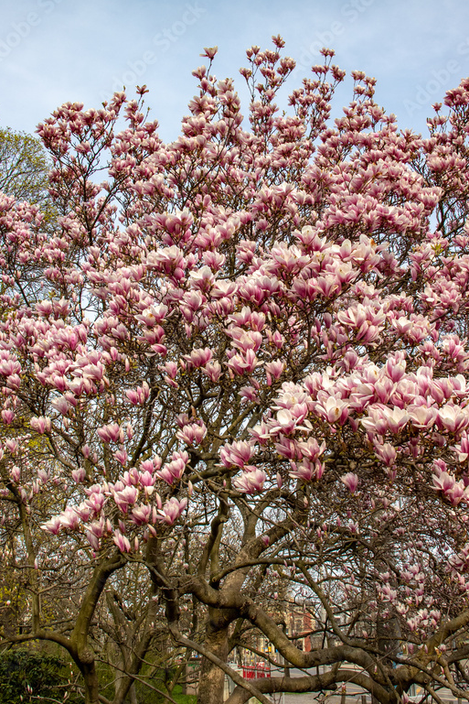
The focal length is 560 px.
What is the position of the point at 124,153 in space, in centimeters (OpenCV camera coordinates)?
(-127, -230, 656)

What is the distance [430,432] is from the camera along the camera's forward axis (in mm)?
2405

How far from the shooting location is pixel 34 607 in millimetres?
4294

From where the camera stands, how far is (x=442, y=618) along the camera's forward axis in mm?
6636

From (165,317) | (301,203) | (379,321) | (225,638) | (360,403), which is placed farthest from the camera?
(225,638)

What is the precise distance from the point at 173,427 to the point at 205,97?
10.7 feet

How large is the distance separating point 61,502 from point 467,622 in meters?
5.21

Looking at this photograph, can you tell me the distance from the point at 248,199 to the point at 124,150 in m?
1.92

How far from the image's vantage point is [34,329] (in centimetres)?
442

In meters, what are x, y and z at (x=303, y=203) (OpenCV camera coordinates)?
(0.55, -1.20, 4.54)

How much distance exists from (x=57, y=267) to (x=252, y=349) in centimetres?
417

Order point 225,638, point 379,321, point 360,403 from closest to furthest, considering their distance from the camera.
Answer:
1. point 360,403
2. point 379,321
3. point 225,638

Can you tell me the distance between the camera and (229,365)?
2.94 metres

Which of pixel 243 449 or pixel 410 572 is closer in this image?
pixel 243 449

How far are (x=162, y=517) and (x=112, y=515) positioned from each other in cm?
44

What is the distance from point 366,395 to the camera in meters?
2.40

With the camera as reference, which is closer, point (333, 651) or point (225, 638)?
point (333, 651)

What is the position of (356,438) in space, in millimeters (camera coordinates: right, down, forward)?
(574, 410, 2631)

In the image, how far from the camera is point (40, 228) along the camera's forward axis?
9041mm

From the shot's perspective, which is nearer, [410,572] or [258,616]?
[258,616]

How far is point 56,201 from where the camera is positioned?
7205mm

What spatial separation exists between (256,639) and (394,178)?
14.6 metres

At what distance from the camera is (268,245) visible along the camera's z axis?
4967mm
